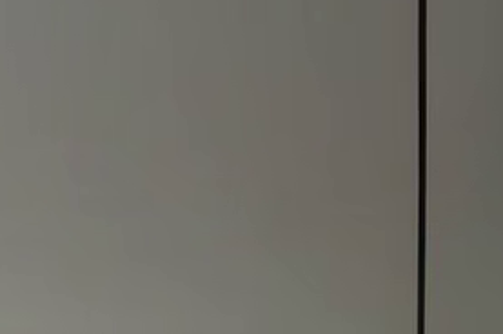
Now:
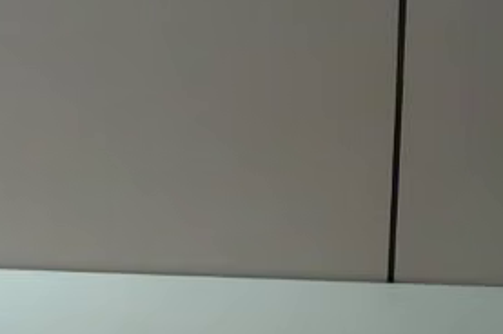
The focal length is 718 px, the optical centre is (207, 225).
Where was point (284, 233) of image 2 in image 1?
[306, 303]
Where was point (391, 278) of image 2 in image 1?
out of view
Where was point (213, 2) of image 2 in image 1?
[226, 74]
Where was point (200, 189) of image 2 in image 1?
[218, 261]
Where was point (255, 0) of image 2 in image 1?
[268, 71]
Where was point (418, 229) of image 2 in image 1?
[446, 296]
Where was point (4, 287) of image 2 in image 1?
out of view
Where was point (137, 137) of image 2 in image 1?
[152, 210]
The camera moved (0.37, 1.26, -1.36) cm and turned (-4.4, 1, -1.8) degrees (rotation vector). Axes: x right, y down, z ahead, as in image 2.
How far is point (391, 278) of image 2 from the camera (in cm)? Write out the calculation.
In image 1: out of view, so can't triangulate
Depth by eye ≈ 50.9 cm
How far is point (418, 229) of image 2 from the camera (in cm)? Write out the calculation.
In image 1: (446, 296)
Lens distortion: small
Without the rotation = (446, 296) rotated by (4.4, -1, 1.8) degrees = (430, 248)
Shift in y = 248 - 229 = 19 px
Pixels from centre = 248 - 225 = 23 px
Depth = (focal length * move down - pixels from centre * move ahead) / shift = (718 * 1.26 - 23 * (-1.36)) / 19 = (904.68 - (-31.28)) / 19 = 935.96 / 19 = 49.3 cm
